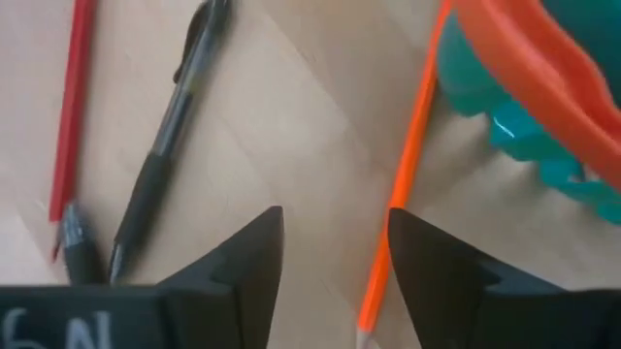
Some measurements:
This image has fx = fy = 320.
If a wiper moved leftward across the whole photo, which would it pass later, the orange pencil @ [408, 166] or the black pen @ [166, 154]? the black pen
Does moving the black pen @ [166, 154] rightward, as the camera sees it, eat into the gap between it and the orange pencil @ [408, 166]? yes
